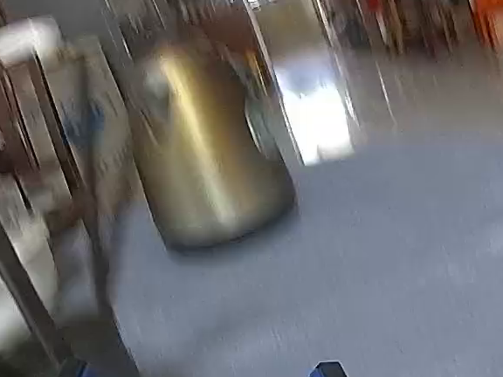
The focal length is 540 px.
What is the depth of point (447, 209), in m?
0.446
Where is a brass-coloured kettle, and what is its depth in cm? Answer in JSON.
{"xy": [214, 175], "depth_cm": 51.5}
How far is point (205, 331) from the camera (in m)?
0.422
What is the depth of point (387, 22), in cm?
385.8
